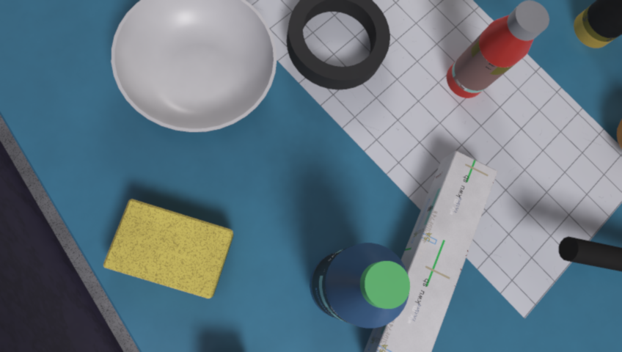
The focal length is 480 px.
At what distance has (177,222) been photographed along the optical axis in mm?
416

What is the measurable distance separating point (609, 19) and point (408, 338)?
39.7 centimetres

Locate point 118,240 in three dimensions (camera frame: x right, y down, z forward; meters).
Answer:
(-0.165, 0.055, 0.406)

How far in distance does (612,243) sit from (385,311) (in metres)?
0.316

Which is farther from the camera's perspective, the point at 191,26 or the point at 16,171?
the point at 16,171

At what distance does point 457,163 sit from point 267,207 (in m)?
0.187

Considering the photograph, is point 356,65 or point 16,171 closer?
point 356,65

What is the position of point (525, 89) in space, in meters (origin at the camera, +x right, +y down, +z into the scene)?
(0.237, -0.096, 0.525)

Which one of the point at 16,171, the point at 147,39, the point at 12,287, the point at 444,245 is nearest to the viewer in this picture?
the point at 444,245

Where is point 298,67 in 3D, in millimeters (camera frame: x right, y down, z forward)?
(-13, -112, 487)

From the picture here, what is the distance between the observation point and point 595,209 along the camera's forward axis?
0.503 meters

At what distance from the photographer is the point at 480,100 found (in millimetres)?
514

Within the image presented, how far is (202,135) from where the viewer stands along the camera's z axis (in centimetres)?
46.6

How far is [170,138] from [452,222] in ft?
0.916

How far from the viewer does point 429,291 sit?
423mm

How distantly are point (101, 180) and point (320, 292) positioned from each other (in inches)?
9.05

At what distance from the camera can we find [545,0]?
555 millimetres

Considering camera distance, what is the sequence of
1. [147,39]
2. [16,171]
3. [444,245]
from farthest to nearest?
[16,171]
[147,39]
[444,245]

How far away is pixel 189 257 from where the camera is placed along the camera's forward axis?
0.411 metres

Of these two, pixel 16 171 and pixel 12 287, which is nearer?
pixel 12 287

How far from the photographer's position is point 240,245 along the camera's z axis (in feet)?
1.467

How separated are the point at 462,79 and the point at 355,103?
11.2cm

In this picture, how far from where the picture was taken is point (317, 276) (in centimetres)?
40.2
